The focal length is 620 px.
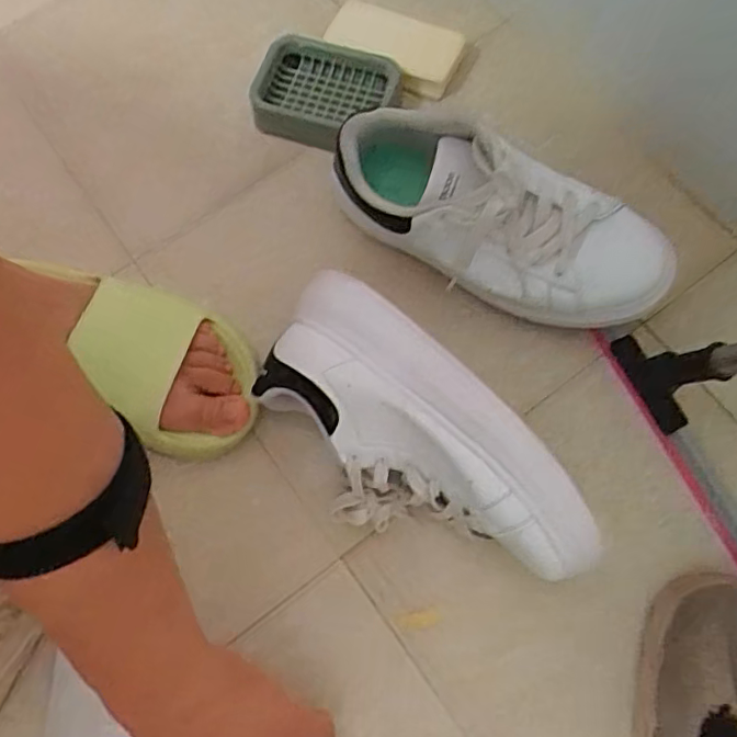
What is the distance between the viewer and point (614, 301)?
0.444 metres

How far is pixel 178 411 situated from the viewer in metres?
0.446

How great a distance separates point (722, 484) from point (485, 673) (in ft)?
0.717

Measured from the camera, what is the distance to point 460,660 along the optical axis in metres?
0.429

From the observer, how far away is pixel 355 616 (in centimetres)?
44.0

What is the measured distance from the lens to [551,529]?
368 mm

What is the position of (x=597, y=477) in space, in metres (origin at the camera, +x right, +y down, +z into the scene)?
(0.171, 0.082, 0.466)

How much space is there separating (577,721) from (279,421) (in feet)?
0.952

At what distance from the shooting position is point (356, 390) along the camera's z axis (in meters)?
0.406

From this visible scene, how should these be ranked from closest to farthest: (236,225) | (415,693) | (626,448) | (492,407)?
(492,407)
(415,693)
(626,448)
(236,225)

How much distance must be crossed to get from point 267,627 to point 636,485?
0.287 metres

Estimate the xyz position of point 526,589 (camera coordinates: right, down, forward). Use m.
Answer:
(0.112, 0.157, 0.441)

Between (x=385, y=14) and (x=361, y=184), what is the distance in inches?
10.44

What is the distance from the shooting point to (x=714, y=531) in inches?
17.41

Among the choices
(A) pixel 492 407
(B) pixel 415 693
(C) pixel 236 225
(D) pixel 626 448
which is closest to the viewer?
(A) pixel 492 407

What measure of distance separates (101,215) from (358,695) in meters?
0.435

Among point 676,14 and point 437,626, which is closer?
point 437,626

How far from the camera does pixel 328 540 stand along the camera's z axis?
455 millimetres

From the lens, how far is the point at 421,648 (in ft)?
1.417

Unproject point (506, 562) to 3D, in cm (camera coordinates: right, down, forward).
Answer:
(9.8, 13.8, 44.5)

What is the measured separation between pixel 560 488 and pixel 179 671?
0.226 meters

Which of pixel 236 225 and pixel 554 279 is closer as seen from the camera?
pixel 554 279
